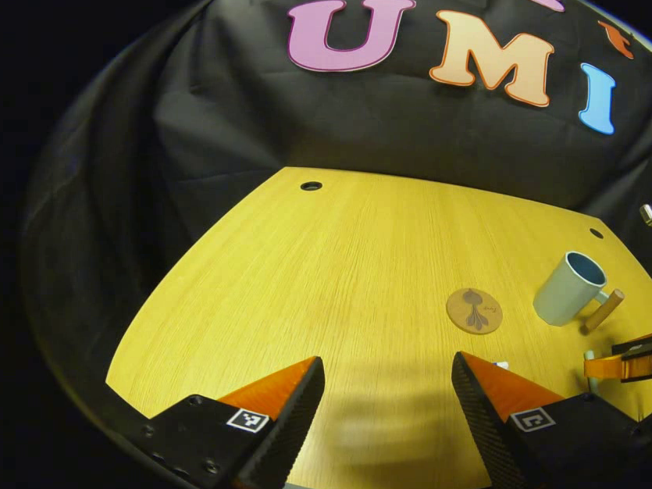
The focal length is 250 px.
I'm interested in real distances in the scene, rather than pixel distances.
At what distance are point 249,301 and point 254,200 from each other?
0.305 metres

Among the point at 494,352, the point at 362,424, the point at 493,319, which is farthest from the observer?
the point at 493,319

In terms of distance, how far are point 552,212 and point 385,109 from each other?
0.566 meters

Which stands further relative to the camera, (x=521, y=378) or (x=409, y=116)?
(x=409, y=116)

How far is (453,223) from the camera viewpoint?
1.438 feet

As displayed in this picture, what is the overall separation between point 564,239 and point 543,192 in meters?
0.224

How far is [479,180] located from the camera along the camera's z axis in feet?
1.825

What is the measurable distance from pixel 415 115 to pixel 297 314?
0.557m

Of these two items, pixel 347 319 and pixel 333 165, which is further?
pixel 333 165

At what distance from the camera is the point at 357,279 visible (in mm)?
329

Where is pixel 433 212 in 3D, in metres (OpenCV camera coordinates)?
(0.218, -0.079, 0.475)

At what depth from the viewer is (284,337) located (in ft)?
0.858

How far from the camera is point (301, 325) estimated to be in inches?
10.80

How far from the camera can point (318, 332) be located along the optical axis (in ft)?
0.871

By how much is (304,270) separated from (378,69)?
53.5 cm

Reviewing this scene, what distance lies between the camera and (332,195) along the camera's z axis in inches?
21.17

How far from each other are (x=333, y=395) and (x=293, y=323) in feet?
0.347

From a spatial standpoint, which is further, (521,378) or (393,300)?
(393,300)

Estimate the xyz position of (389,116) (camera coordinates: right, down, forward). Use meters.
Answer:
(0.134, -0.361, 0.530)

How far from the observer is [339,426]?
171 millimetres

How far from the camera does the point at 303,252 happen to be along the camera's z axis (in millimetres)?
381

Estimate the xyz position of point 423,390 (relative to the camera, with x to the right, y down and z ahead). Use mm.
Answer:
(86, 164, 192)

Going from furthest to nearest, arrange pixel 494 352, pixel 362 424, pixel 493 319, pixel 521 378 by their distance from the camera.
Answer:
pixel 493 319 > pixel 494 352 > pixel 362 424 > pixel 521 378
